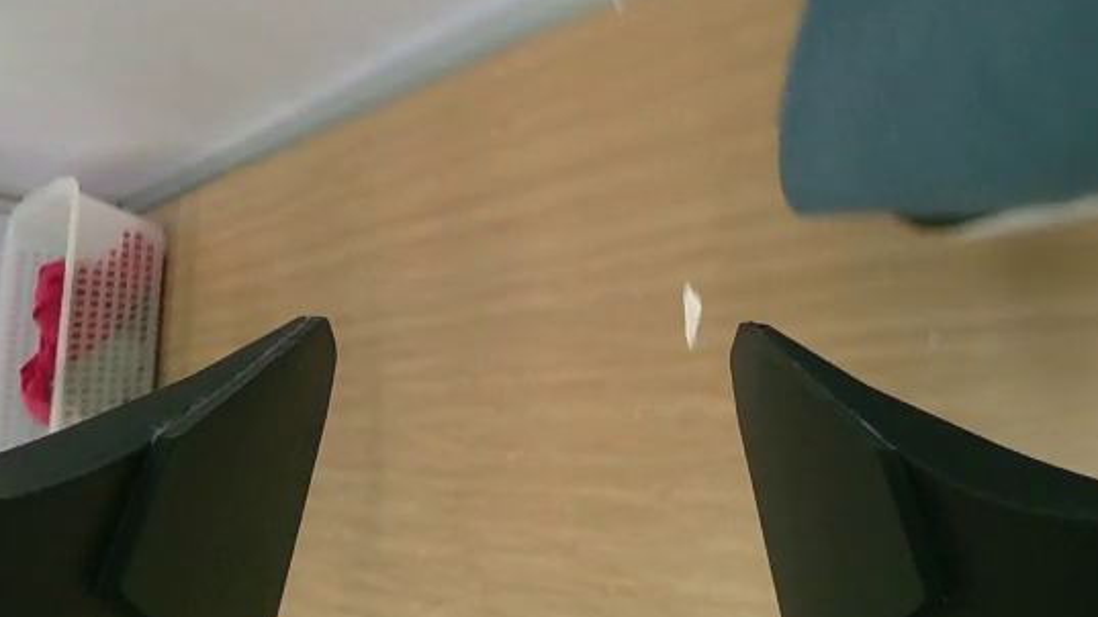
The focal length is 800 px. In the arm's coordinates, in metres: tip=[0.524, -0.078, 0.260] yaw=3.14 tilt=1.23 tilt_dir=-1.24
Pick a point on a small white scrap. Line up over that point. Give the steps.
Small white scrap: at (692, 295)
Spot straight below the gripper: (937, 380)
Error right in the picture ~ -0.114 m
Error up in the picture ~ 0.046 m
Picture right, in the arm's axes = (cos(yaw), sin(yaw)) = (cos(3.14), sin(3.14)) = (-1.000, 0.002)
Picture up, in the arm's axes = (-sin(yaw), cos(yaw)) = (-0.002, -1.000)
Move = error right * picture right + error up * picture up = -0.114 * (-1.000, 0.002) + 0.046 * (-0.002, -1.000) = (0.114, -0.046) m
Target = tip + move = (0.524, -0.078) + (0.114, -0.046) = (0.638, -0.124) m
Distance to move = sqrt(0.114**2 + (-0.046)**2) = 0.123 m
Already lined up (within 0.02 m)? 0.123 >= 0.02, so no
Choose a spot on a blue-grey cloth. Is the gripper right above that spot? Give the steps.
Blue-grey cloth: at (996, 45)
Spot straight below the gripper: (937, 380)
Error right in the picture ~ 0.053 m
Error up in the picture ~ 0.097 m
Picture right, in the arm's axes = (cos(yaw), sin(yaw)) = (cos(3.14), sin(3.14)) = (-1.000, 0.002)
Picture up, in the arm's axes = (-sin(yaw), cos(yaw)) = (-0.002, -1.000)
Move = error right * picture right + error up * picture up = 0.053 * (-1.000, 0.002) + 0.097 * (-0.002, -1.000) = (-0.053, -0.097) m
Target = tip + move = (0.524, -0.078) + (-0.053, -0.097) = (0.471, -0.175) m
Distance to move = sqrt((-0.053)**2 + (-0.097)**2) = 0.111 m
Lined up (within 0.02 m)? 0.111 >= 0.02, so no
